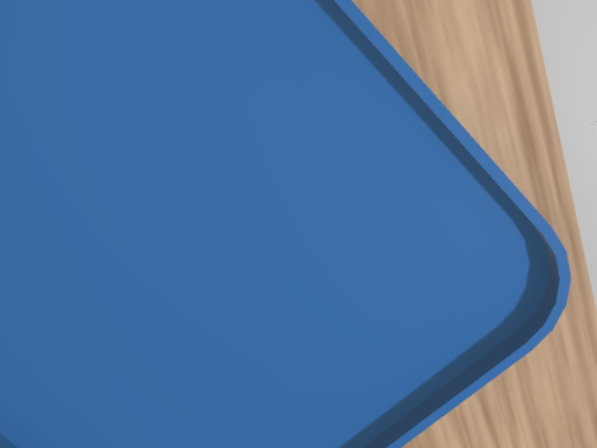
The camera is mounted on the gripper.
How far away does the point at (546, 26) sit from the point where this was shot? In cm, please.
24cm

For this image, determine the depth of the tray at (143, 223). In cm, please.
25cm

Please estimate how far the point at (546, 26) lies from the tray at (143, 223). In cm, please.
15cm

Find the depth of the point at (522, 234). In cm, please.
26cm

